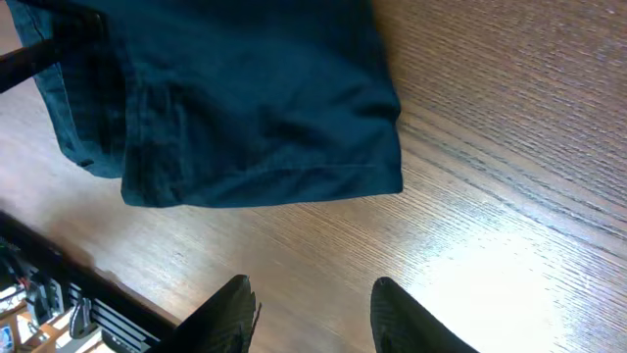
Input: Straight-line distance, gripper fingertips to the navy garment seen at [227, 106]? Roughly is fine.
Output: 17 centimeters
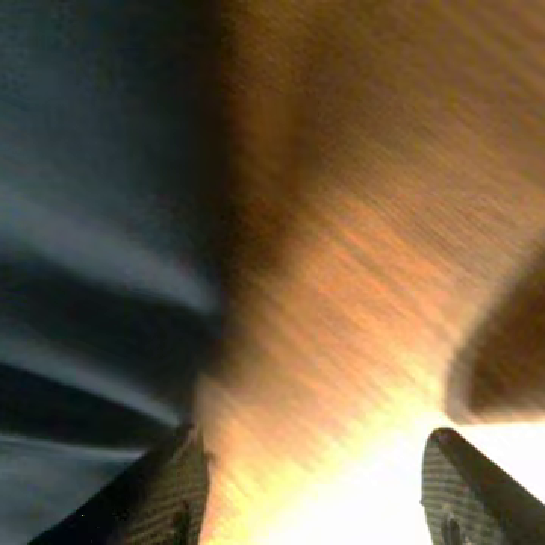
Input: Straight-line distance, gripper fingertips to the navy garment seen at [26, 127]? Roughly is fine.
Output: 9 centimeters
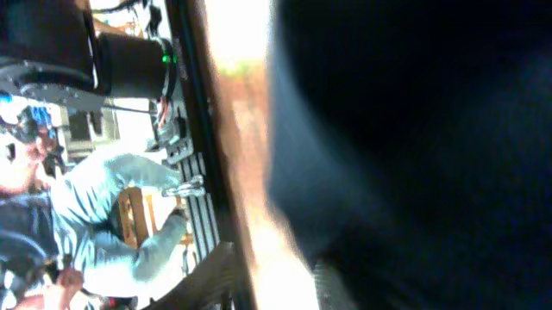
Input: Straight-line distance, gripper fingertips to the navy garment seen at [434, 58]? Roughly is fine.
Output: 11 centimeters
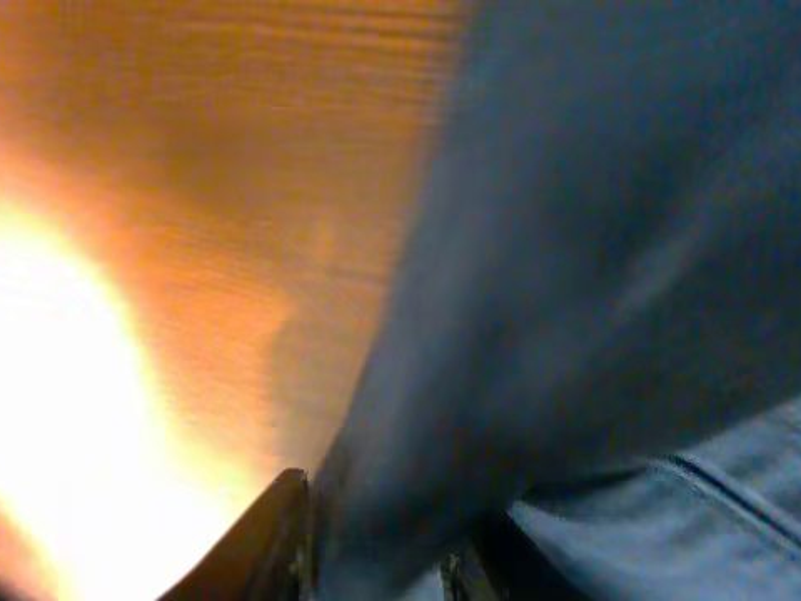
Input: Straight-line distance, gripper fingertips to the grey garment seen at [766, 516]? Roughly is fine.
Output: 7 centimeters
